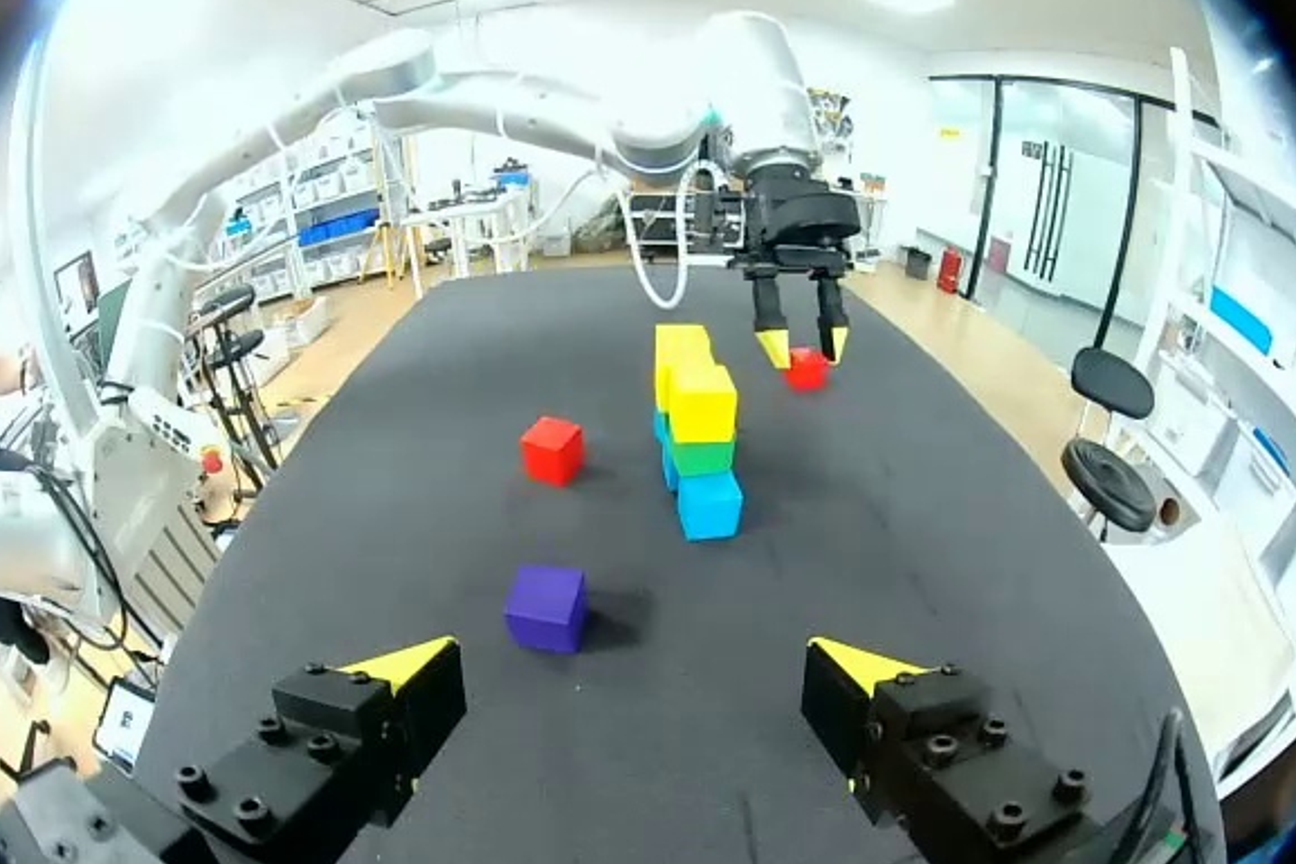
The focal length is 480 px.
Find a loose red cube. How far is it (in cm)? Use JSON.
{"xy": [551, 449], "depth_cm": 28.8}
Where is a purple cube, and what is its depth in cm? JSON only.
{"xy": [549, 604], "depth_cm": 20.0}
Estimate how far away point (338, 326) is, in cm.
272.0
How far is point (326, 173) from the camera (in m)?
2.904
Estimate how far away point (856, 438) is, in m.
0.355
